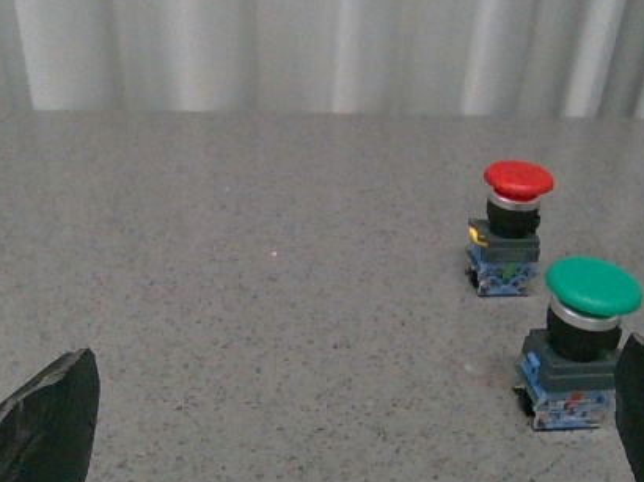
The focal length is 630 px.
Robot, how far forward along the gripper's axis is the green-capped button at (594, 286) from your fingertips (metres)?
0.134 metres
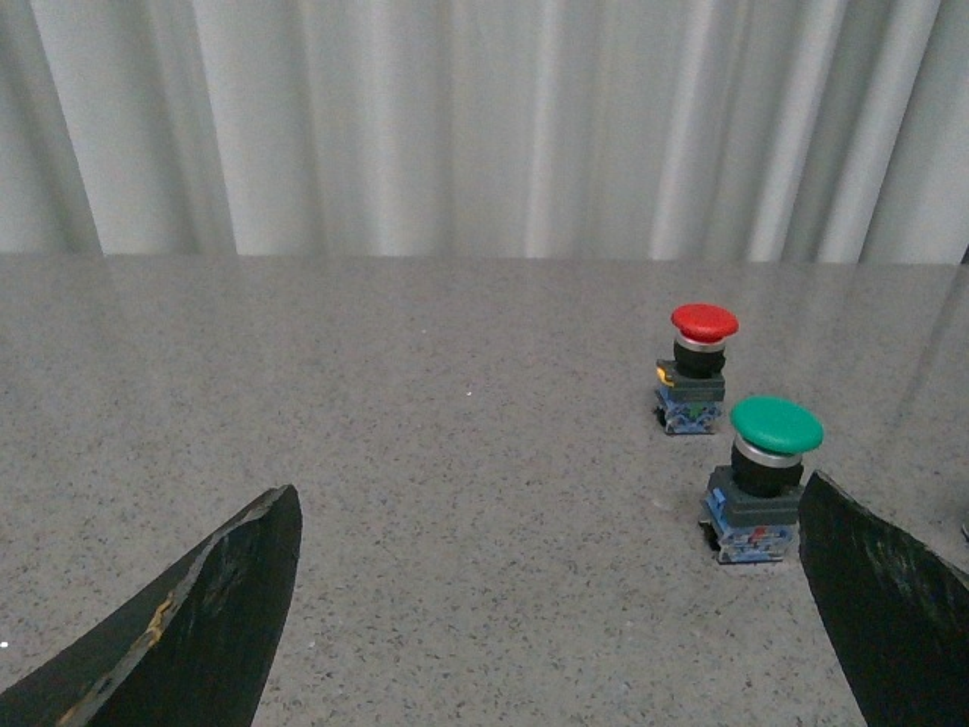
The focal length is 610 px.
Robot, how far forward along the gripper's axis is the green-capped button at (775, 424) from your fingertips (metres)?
0.134 metres
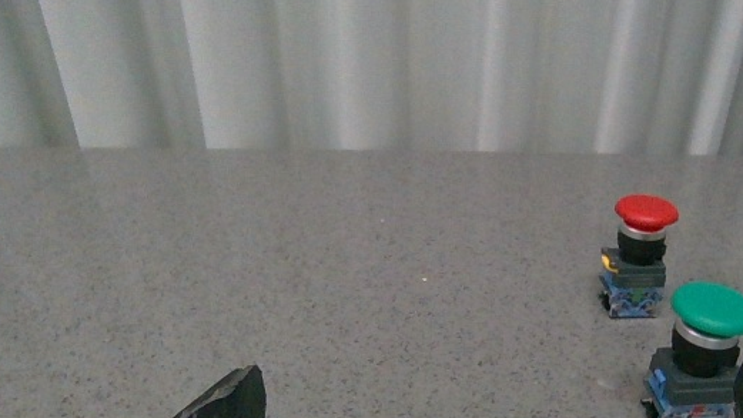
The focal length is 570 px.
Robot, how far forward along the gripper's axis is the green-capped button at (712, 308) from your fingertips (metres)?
0.135 metres
